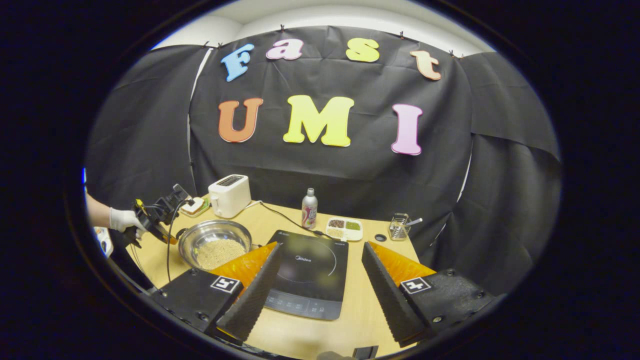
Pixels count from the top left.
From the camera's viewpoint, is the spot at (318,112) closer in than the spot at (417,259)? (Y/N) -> N.
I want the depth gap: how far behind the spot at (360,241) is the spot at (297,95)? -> 0.163 m.
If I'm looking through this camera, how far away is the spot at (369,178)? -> 0.801 m.
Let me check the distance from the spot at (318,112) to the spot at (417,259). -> 0.878 m.
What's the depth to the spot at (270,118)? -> 0.788 m.
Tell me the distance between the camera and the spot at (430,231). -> 0.827 m.
